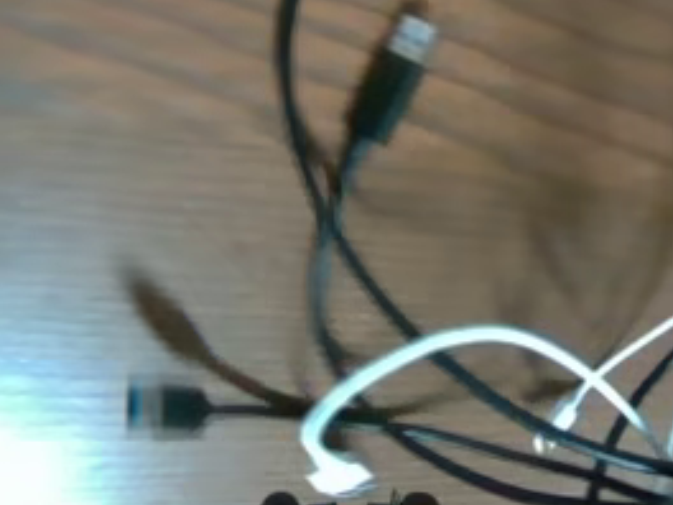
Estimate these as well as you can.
Input: how far the spot at 49,269 from the spot at 546,271
(A) 0.176 metres
(B) 0.103 metres
Output: A
Input: how far the spot at 302,470 from the spot at 95,233
(A) 0.112 metres
(B) 0.072 metres
Output: A
Input: how far the spot at 503,205 from the spot at 156,376
(A) 0.026 metres
(B) 0.077 metres
(C) 0.133 metres
(D) 0.045 metres
Output: C
Input: From the viewpoint of this shot, is the spot at 156,376 under 0.2 metres away?
(A) No
(B) Yes
Output: A
Input: how far away is the spot at 503,205 from the camera in this shot
(A) 0.091 metres
(B) 0.295 metres
(C) 0.164 metres
Output: B
Input: how far away is the spot at 546,271 from the camera in this shot
(A) 0.598 metres
(B) 2.221 metres
(C) 0.310 metres
(D) 1.152 metres
Output: C
Input: The spot at 49,269 is how far from the camera?
(A) 0.151 metres
(B) 0.240 metres
Output: B
Input: is the spot at 95,233 nearer to camera compared to the spot at 302,470
(A) Yes
(B) No
Output: A
